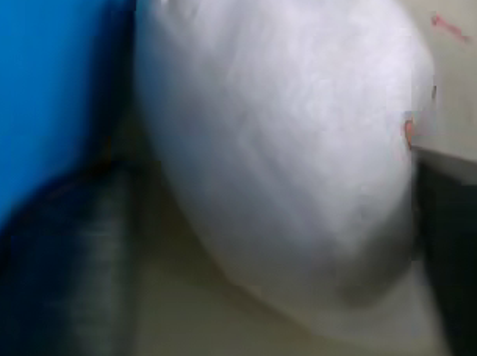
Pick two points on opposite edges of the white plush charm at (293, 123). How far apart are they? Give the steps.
Physical span: about 3.7 cm
Opposite edges: (140, 103), (410, 139)
Span in pixels = sqrt((410 - 140)^2 + (139 - 103)^2) = 272 px
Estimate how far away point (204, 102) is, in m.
0.078
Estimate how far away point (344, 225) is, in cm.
7.6
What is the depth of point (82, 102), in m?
0.083
